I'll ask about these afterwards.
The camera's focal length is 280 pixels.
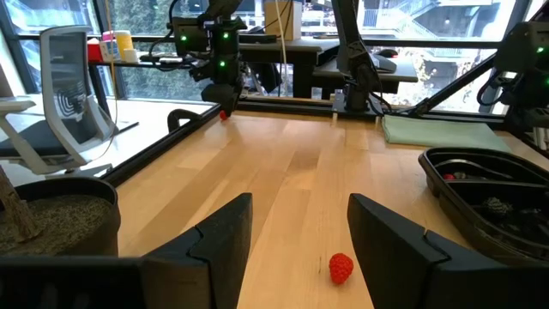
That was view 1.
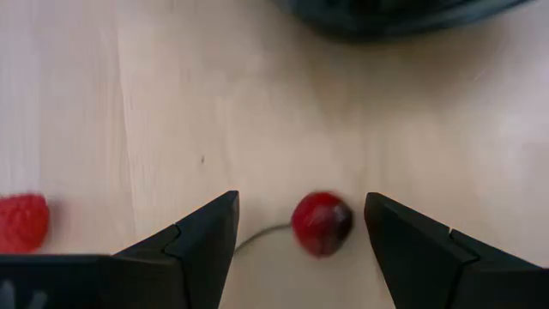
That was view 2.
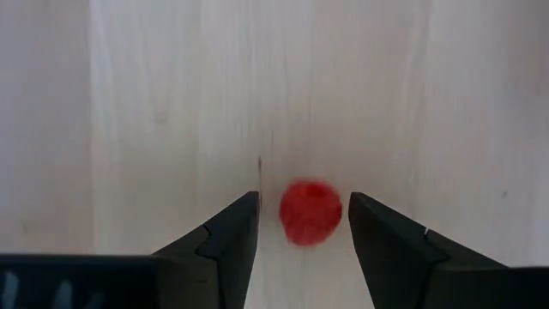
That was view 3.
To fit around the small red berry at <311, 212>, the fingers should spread 3 cm.
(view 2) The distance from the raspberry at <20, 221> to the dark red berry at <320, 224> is 13 cm.
